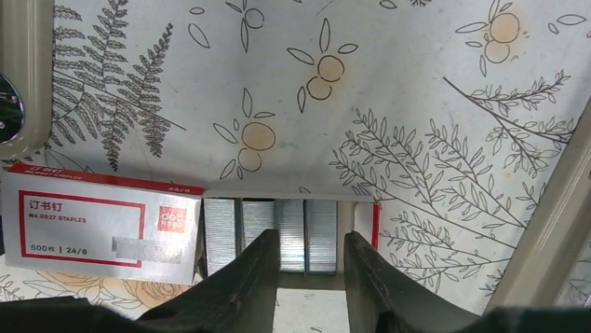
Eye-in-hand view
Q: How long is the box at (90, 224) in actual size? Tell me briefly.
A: Around 6.8 centimetres long.
